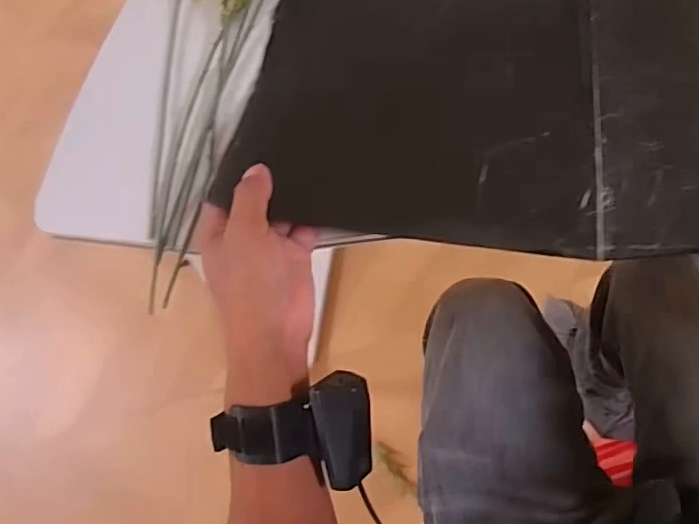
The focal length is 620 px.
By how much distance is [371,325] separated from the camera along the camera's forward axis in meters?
1.161

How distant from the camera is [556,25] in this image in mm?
454

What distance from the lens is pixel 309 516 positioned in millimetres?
365

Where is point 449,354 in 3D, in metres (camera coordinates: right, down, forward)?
(0.086, 0.081, 0.529)

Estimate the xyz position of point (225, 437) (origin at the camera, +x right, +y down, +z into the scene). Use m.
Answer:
(-0.080, 0.103, 0.361)

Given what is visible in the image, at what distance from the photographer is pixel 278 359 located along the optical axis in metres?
0.362

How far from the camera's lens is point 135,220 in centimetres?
46.2

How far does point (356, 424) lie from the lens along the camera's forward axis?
353 mm

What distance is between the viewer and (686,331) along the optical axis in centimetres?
45.0

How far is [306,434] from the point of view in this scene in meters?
0.367

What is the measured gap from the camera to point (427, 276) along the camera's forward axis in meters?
1.190
